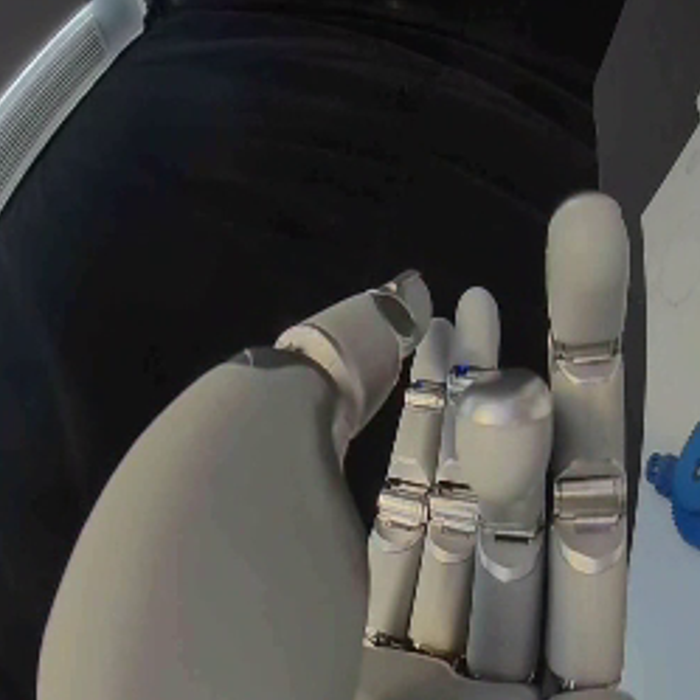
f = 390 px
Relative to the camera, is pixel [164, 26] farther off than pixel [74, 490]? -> yes
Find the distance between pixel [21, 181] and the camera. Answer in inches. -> 36.8
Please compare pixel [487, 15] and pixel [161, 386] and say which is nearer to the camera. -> pixel [161, 386]
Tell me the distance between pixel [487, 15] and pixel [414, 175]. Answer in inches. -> 22.1
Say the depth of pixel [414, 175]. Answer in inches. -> 30.5
